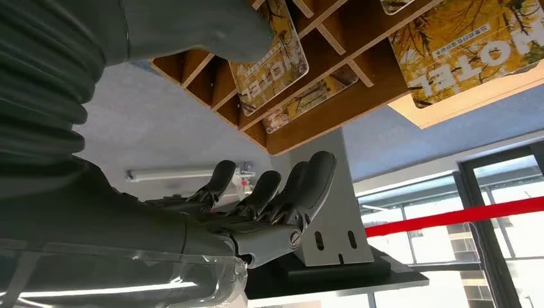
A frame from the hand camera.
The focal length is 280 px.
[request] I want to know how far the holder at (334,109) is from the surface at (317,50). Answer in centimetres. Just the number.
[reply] 4
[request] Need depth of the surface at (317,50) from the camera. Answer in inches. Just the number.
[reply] 6
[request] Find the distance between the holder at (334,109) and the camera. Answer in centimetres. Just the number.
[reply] 17
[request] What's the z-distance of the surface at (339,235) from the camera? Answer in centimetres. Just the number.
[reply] 71
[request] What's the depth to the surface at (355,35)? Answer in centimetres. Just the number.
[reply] 13
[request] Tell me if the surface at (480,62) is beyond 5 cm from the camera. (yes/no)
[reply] yes
